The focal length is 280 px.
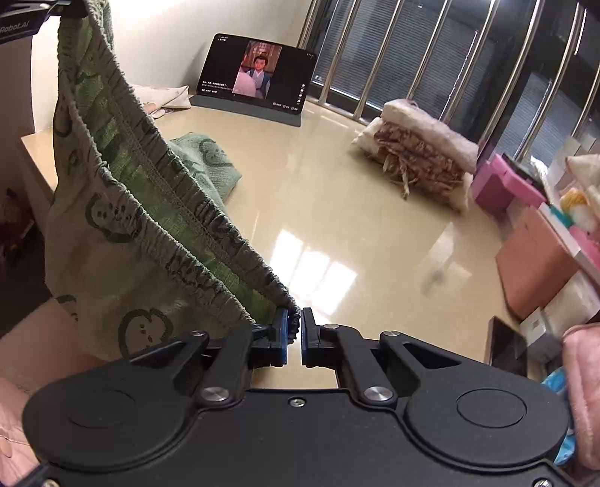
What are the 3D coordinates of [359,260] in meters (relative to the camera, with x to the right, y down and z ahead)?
(0.072, 0.013, 0.321)

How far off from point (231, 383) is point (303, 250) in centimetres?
25.1

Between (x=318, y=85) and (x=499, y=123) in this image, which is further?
(x=318, y=85)

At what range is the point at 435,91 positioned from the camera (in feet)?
2.257

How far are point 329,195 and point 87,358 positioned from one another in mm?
366

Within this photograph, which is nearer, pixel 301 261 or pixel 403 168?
pixel 301 261

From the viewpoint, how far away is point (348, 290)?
28.3cm

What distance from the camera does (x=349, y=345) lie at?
0.083 m

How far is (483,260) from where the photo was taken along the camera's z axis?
0.415 m

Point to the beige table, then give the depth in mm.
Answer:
[337, 232], 348 mm

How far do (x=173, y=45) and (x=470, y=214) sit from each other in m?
0.817

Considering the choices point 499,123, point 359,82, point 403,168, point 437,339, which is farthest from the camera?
point 359,82

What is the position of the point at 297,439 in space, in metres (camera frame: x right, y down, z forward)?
(0.000, 0.036, 0.044)

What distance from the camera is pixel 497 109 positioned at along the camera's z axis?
0.574 metres

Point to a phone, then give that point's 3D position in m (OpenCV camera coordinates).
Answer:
[506,348], at (0.259, 0.123, 0.260)

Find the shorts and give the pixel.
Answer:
[210, 160]

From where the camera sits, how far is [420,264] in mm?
350

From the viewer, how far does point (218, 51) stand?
0.583 meters

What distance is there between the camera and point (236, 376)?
6.3 cm

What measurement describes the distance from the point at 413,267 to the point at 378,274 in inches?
2.57

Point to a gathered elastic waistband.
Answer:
[124, 209]

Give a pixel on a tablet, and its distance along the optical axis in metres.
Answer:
[259, 73], 0.616 metres
